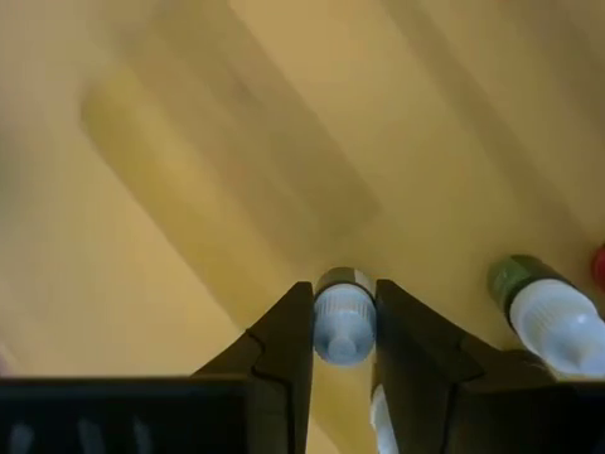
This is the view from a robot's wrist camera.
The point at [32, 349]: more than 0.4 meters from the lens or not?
No.
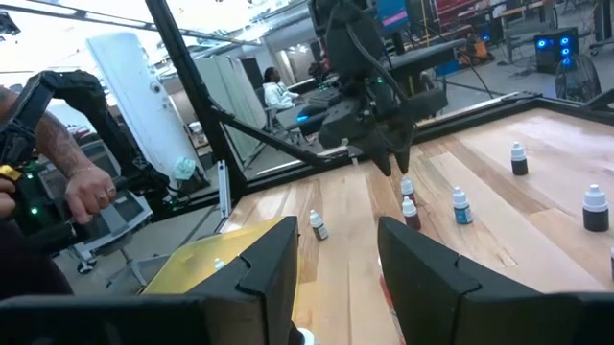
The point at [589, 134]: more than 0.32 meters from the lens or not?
Yes.
